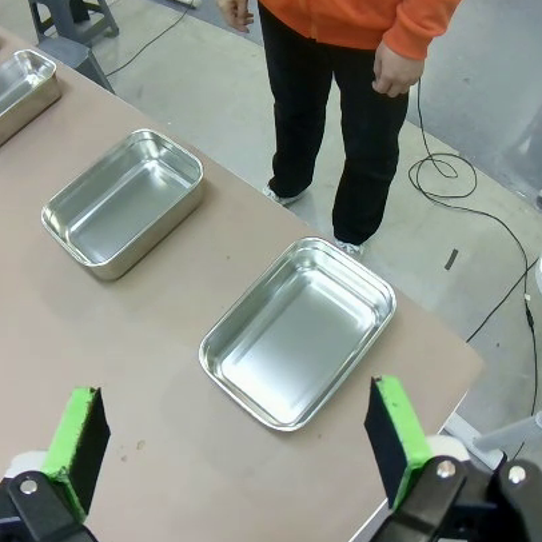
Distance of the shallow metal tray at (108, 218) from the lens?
60.7 centimeters
